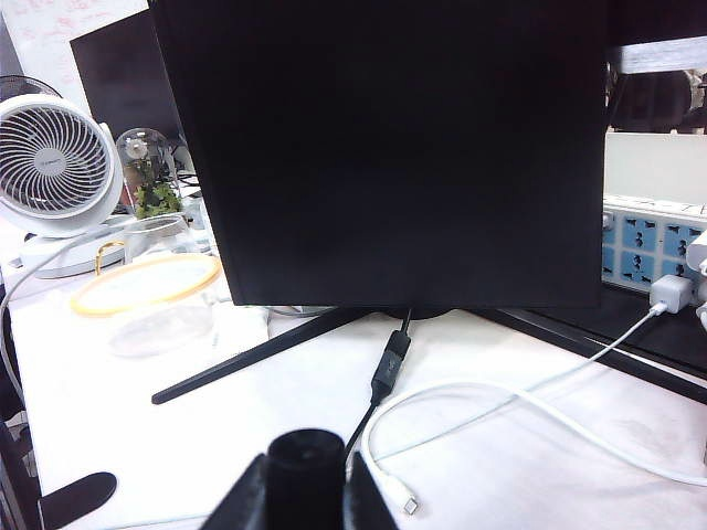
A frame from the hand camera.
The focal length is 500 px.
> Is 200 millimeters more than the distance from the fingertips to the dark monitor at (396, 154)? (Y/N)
N.
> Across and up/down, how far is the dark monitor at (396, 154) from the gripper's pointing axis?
Right: 32 millimeters, down: 59 millimeters.
